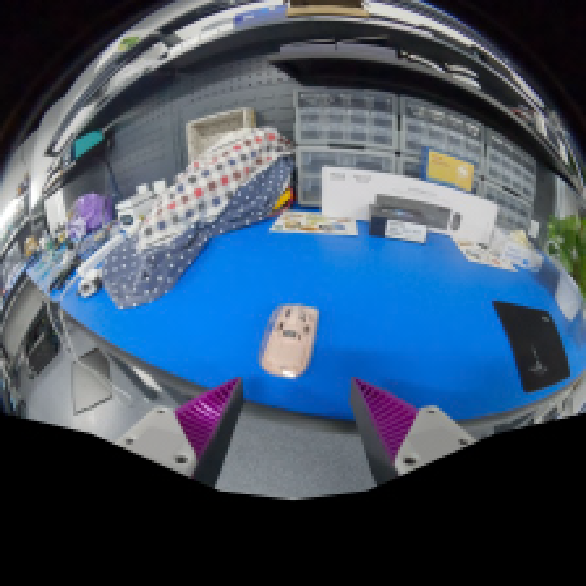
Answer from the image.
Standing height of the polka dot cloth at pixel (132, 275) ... 13.5cm.
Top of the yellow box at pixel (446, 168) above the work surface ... 22.6cm.
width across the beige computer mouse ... 5.6cm.
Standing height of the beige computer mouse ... 1.9cm.
